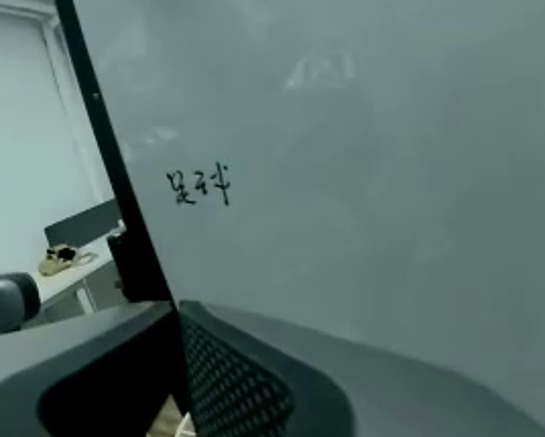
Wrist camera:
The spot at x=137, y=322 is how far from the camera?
9.3cm
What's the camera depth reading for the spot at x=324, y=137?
18.4cm
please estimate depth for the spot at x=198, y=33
17.3cm
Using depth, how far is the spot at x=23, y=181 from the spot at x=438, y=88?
249.0cm
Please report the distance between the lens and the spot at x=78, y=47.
19.0cm
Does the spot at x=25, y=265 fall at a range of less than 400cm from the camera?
yes
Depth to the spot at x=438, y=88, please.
16.2cm
